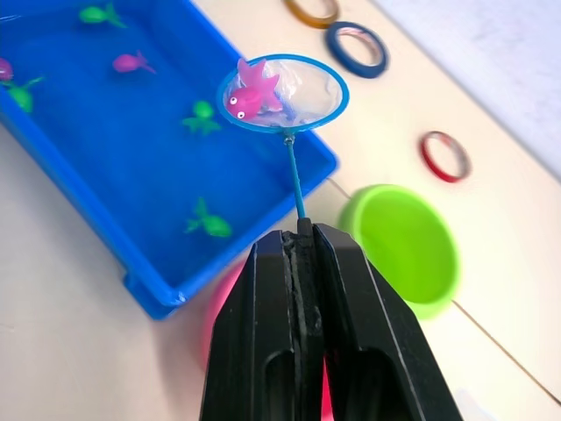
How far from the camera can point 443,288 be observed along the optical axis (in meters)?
0.311

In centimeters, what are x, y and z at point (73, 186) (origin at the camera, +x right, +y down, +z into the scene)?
(-13.3, -1.3, 22.0)

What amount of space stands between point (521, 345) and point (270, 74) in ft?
1.478

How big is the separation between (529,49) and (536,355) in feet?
1.555

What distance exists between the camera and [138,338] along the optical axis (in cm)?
26.2

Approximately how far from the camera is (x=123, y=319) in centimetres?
26.2

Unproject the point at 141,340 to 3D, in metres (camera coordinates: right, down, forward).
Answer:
(-0.106, 0.103, 0.262)

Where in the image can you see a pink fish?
[250,95]

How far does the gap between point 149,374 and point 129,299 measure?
5.9 centimetres

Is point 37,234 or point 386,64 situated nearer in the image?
point 37,234

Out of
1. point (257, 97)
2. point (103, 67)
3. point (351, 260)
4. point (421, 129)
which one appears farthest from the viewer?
point (421, 129)

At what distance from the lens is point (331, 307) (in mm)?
67

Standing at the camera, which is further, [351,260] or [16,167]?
[16,167]

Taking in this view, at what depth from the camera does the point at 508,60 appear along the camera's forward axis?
0.584m

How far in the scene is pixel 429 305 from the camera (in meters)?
0.294

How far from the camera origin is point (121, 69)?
319mm

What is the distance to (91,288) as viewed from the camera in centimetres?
26.3

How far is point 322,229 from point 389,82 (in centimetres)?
51.9
